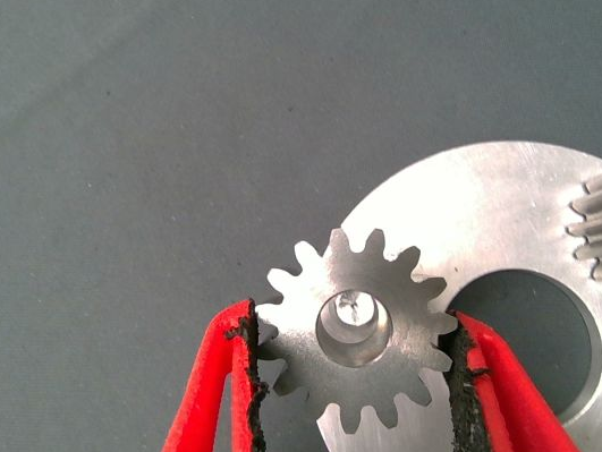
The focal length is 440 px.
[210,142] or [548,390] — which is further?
[210,142]

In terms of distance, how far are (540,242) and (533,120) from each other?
44mm

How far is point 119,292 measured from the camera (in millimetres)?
160

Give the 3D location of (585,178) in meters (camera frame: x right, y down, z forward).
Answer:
(0.092, -0.015, 0.139)

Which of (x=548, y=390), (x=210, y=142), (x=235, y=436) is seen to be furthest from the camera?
(x=210, y=142)

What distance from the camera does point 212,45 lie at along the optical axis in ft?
0.55

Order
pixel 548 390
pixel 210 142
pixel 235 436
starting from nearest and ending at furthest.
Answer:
1. pixel 235 436
2. pixel 548 390
3. pixel 210 142

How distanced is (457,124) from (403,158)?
2.3 centimetres

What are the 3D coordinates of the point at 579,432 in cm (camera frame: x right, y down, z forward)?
(8.4, 6.2, 13.2)

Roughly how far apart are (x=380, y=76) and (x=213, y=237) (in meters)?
0.08

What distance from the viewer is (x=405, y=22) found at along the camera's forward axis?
0.16 m

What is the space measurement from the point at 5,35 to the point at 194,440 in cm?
18.9

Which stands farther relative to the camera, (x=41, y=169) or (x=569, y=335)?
(x=41, y=169)

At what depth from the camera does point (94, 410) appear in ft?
0.51

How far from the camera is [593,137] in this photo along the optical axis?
14.8cm

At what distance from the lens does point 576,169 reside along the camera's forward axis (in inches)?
5.51

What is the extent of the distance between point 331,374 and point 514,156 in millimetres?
101

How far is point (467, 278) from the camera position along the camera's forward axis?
0.464ft

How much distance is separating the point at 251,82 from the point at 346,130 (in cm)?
4.0

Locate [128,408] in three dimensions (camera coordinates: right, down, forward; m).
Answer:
(-0.060, 0.063, 0.155)

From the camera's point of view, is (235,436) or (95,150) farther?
(95,150)

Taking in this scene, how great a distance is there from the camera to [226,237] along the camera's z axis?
158 millimetres

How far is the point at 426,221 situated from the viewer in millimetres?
145
